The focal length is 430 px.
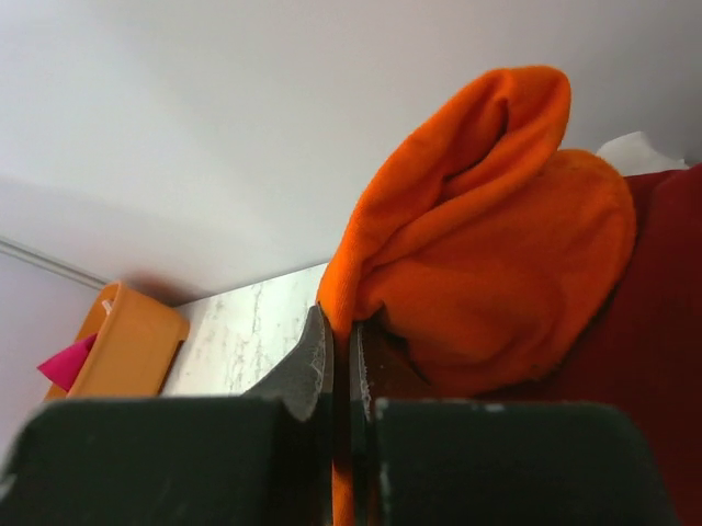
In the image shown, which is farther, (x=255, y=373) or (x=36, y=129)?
(x=255, y=373)

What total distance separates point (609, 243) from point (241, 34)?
0.278 m

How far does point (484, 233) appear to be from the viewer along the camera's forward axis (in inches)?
5.51

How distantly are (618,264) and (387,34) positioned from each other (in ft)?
0.692

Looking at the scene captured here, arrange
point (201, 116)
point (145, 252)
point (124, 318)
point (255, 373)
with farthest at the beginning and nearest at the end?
point (124, 318)
point (145, 252)
point (255, 373)
point (201, 116)

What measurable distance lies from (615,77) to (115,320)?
86.7 cm

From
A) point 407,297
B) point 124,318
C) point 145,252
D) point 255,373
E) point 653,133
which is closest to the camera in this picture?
point 407,297

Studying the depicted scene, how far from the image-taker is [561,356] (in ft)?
0.491

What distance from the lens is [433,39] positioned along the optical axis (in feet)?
0.902

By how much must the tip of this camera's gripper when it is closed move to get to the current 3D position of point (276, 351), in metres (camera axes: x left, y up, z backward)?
(0.103, -0.106, -0.474)

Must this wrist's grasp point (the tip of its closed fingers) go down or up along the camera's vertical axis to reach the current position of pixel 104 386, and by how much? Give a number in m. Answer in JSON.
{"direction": "down", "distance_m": 0.212}

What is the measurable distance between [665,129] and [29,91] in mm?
556

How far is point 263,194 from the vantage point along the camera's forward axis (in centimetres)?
50.1

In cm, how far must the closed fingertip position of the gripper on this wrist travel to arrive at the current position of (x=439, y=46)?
21.7

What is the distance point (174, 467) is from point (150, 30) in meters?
0.371

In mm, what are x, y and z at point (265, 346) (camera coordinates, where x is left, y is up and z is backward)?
(126, -126, -652)

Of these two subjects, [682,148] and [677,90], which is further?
[682,148]

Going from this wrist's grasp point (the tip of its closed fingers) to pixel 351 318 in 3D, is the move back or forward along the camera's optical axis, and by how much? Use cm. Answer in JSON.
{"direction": "back", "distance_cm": 2.6}

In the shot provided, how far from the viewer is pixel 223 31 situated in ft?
1.000

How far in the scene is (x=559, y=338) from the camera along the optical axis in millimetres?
149

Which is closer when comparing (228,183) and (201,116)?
(201,116)

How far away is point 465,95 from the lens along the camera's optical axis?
0.120 m

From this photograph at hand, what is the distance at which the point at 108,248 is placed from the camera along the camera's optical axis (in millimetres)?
813

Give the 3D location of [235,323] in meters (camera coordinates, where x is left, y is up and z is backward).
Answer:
(0.204, -0.108, -0.770)

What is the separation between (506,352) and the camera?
0.148m

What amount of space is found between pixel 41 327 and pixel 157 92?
0.863m

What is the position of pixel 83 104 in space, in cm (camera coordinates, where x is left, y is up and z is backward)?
(26.2, 15.8, -42.0)
